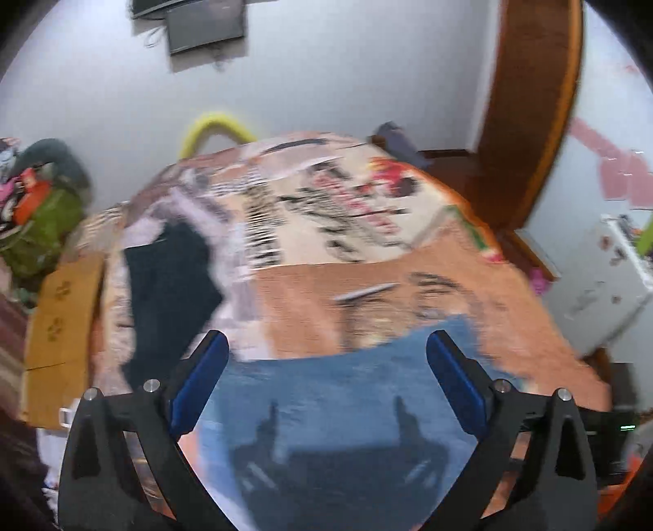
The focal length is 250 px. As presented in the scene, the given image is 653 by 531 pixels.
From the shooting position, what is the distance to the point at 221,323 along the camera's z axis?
0.292 meters

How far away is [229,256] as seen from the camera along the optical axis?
0.390 m

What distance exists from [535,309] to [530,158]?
6.167ft

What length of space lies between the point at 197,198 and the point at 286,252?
1.168 feet

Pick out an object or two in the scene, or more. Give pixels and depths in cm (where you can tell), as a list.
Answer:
- cardboard box [53, 323]
- jeans [327, 400]: 23.1 cm
- green bag [37, 229]
- dark garment [167, 294]: 36.3 cm
- white appliance [604, 286]

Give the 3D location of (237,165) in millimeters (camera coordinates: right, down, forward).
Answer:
(-240, -265, 607)

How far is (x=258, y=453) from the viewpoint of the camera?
0.179 m

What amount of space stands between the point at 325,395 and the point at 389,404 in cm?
7.0

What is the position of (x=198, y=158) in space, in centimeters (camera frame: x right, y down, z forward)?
(-38.4, -31.4, 63.0)

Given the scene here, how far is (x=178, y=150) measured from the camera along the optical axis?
3.786ft

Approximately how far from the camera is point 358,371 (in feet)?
0.847

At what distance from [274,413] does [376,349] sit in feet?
0.454

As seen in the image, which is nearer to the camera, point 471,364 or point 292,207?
point 471,364

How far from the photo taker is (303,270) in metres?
0.366

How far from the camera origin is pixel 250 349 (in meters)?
0.283

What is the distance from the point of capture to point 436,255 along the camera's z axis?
43.5 cm

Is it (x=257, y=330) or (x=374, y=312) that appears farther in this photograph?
(x=374, y=312)

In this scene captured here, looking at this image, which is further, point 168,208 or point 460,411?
point 168,208
